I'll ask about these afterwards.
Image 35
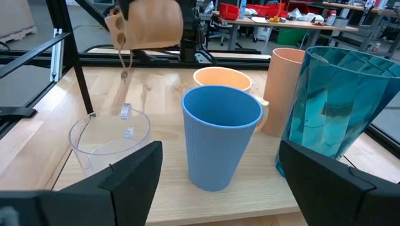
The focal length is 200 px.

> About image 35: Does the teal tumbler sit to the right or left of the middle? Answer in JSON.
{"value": "right"}
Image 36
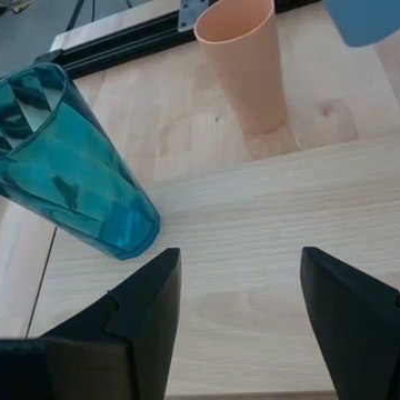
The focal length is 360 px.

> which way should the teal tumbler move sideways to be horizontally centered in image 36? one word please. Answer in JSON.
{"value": "right"}
